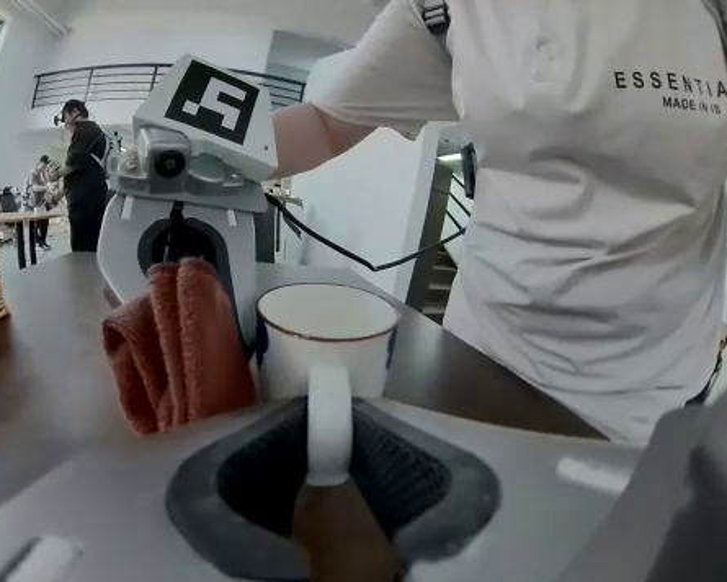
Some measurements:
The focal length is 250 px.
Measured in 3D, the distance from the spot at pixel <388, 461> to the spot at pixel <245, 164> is 18 centimetres.
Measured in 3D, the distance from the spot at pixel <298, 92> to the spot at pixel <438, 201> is 470 centimetres.
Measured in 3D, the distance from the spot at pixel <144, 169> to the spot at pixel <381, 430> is 17 centimetres.
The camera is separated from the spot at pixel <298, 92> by 398 centimetres.
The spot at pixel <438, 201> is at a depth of 133 centimetres.
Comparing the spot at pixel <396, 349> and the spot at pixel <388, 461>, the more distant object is the spot at pixel <396, 349>.
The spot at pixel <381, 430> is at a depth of 9 centimetres.
